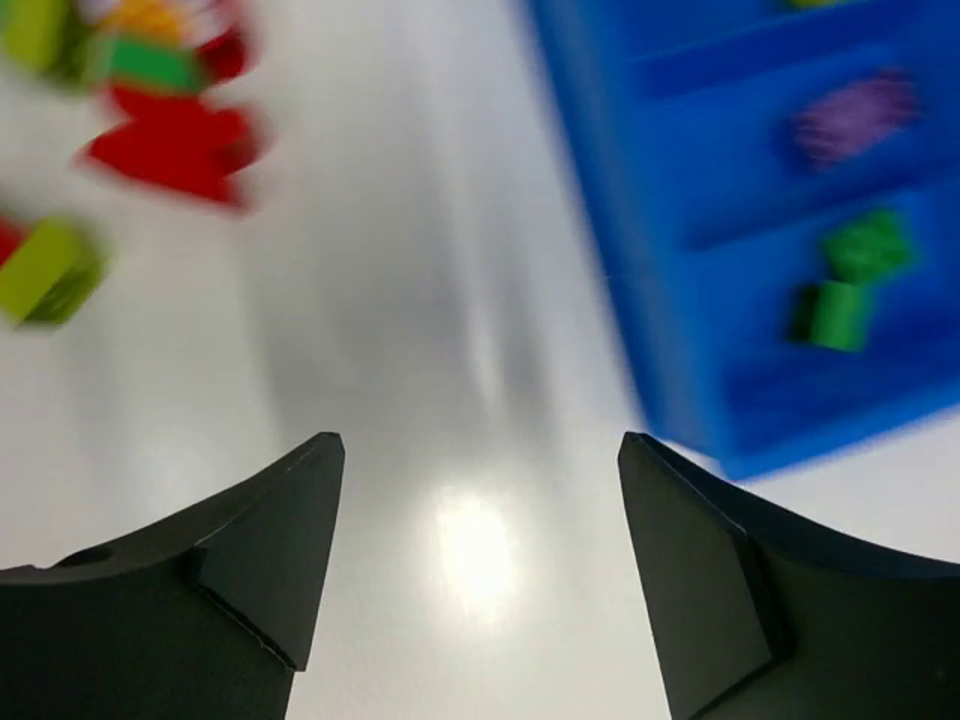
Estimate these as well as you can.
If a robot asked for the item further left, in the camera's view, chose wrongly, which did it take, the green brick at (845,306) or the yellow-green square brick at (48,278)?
The green brick
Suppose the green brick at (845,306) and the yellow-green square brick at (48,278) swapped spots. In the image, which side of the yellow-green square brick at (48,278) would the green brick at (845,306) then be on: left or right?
Left
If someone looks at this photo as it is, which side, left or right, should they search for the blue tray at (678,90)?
Right
